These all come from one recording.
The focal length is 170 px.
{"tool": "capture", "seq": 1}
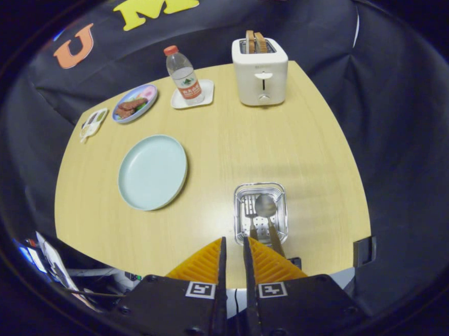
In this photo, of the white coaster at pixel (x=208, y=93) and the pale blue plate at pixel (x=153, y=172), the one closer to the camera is the pale blue plate.
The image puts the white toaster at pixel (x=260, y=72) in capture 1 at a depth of 0.293 m.
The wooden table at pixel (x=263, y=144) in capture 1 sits 0.376 m from the camera.
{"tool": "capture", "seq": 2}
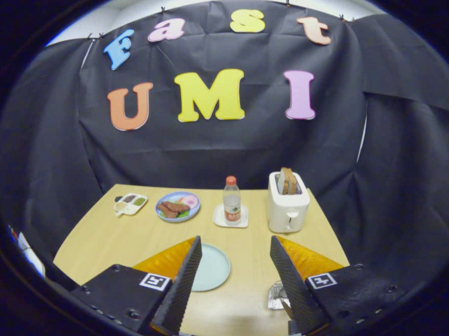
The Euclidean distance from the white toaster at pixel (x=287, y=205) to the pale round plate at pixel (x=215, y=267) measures 0.315 m.
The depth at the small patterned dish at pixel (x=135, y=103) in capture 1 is 0.501 m.
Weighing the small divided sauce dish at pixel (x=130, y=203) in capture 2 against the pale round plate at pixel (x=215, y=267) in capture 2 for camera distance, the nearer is the pale round plate.
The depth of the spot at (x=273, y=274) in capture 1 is 0.075 m.
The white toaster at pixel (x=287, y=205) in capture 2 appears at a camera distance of 0.461 m.
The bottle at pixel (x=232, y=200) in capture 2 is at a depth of 0.530 m.
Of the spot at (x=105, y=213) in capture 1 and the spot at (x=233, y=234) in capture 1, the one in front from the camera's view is the spot at (x=233, y=234) in capture 1.
